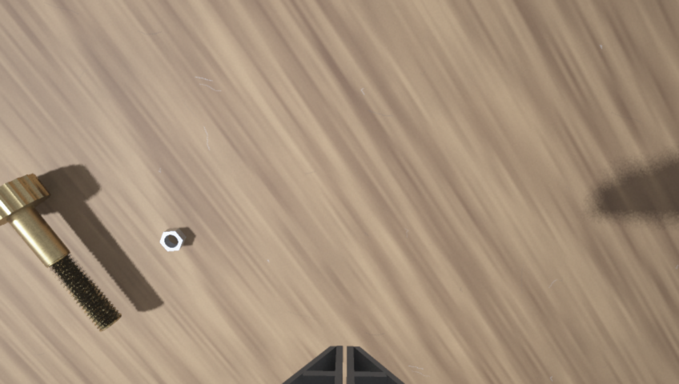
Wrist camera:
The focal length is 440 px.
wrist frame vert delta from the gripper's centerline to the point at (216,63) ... Up 76 mm
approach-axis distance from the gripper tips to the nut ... 106 mm
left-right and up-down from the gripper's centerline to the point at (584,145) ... Right 107 mm and up 40 mm
